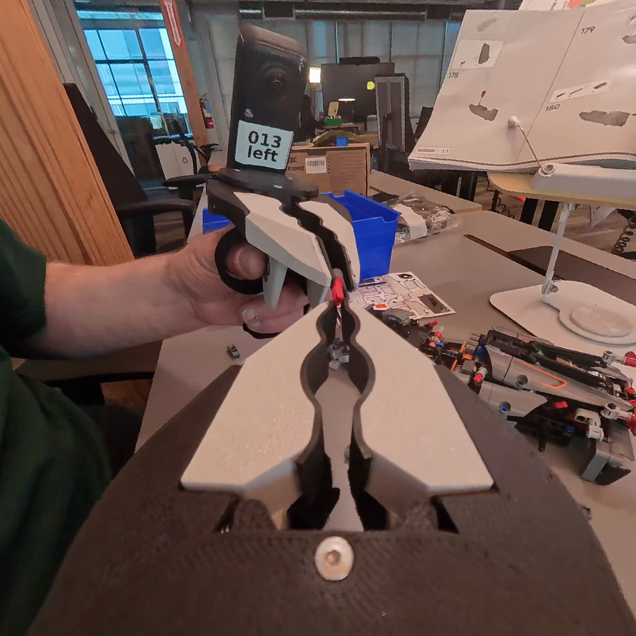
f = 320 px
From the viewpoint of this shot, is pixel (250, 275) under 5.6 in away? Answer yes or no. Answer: no
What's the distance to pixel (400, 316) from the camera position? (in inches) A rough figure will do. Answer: Around 14 in.
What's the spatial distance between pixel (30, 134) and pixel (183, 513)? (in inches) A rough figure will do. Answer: ~26 in
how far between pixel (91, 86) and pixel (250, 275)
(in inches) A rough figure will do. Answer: I get 239 in.
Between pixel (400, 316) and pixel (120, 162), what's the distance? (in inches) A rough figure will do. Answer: It comes to 52 in.
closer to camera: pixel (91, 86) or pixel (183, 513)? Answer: Pixel (183, 513) sits closer.
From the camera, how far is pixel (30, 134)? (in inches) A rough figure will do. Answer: 20 in or so.
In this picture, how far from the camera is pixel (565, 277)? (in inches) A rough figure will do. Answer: It's 19 in away.
